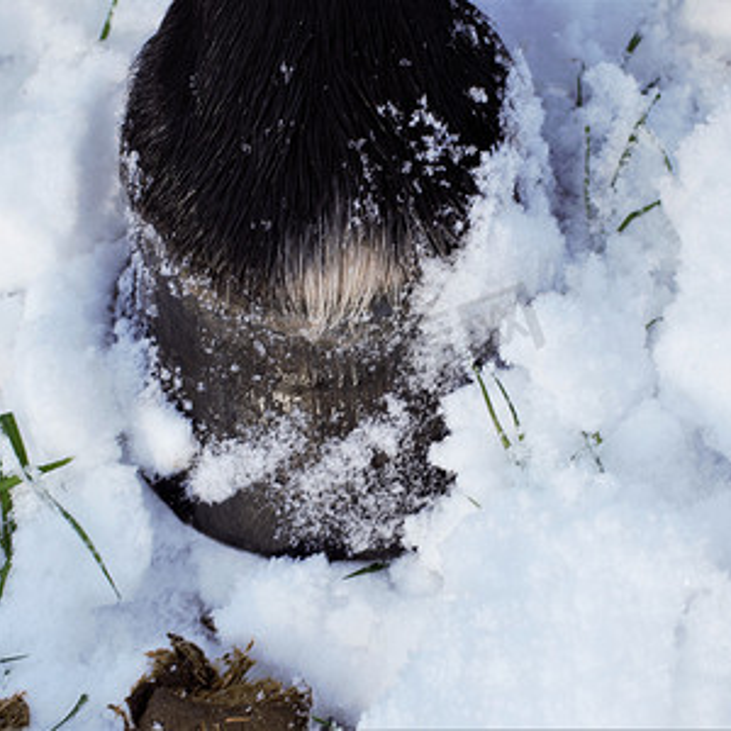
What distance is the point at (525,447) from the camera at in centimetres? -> 68.0 cm
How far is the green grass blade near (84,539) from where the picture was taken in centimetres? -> 71.2 cm
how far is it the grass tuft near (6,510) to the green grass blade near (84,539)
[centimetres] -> 4.3 cm
